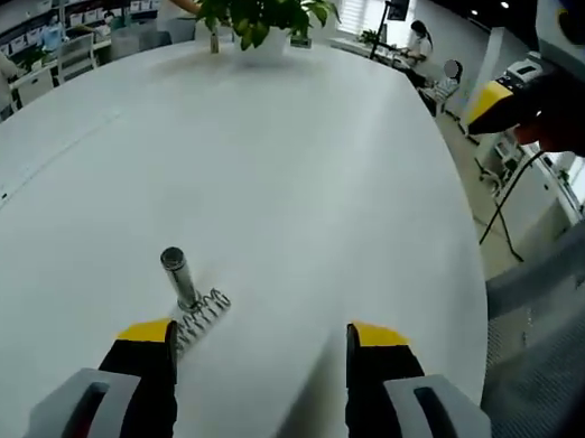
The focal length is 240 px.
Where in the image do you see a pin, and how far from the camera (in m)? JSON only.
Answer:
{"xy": [179, 279], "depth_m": 0.104}

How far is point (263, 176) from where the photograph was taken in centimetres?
23.3

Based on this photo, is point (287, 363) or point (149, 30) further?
point (149, 30)

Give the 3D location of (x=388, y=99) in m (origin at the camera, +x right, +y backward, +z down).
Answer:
(0.279, -0.569, -0.333)

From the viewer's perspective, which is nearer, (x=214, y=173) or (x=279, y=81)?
(x=214, y=173)

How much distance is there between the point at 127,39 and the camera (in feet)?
5.193

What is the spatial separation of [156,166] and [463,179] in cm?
286.2

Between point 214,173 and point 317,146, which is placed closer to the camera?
point 214,173

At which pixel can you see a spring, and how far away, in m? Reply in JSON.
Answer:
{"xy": [203, 313], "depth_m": 0.135}

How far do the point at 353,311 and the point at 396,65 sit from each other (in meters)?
3.040

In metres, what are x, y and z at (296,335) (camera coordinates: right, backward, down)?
(0.004, -0.138, 0.074)

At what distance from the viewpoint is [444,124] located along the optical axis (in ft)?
11.518

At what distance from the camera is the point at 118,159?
213 millimetres

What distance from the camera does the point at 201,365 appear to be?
0.112 m

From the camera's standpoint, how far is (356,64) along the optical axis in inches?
37.49

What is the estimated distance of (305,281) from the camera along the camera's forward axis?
0.166 m

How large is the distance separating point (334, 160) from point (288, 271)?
0.534 feet

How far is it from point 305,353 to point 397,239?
0.138m

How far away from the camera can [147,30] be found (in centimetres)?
177.9
